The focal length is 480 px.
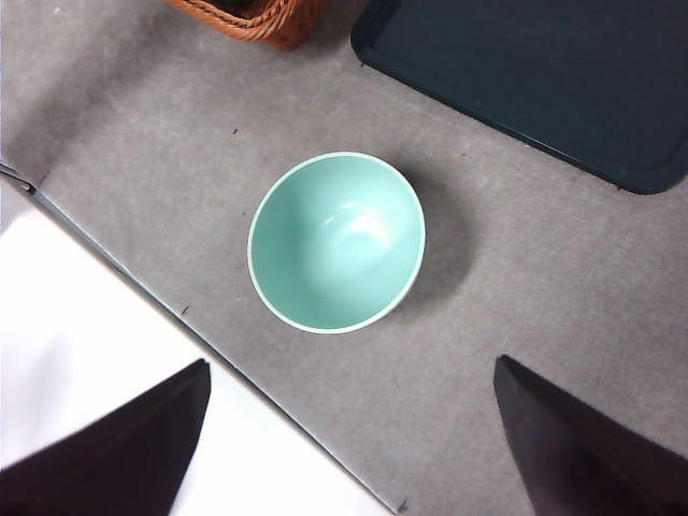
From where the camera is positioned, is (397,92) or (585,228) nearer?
(585,228)

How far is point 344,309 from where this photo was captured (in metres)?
0.33

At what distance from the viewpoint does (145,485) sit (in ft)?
0.30

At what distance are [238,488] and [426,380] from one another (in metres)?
0.15

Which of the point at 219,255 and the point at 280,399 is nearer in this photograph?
the point at 280,399

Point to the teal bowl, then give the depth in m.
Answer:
(337,241), 0.367 m

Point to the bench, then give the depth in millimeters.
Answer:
(515, 278), 323 millimeters

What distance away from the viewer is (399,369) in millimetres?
333

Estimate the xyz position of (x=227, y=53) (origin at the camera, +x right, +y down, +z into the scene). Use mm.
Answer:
(-115, -187, 446)

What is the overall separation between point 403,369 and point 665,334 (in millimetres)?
160

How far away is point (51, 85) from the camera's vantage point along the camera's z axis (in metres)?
0.51

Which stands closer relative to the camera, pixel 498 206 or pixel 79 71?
pixel 498 206

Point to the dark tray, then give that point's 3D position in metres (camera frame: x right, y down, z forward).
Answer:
(538, 76), at (0.132, -0.128, 0.347)

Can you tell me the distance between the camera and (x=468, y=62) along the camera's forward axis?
14.45 inches

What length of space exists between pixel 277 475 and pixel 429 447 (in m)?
0.11

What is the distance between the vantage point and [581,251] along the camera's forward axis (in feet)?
1.03

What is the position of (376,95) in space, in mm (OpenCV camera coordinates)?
(19, -129, 388)

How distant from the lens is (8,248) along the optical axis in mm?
473

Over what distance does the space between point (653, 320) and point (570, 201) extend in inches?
3.50

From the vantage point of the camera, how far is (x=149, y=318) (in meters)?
0.40
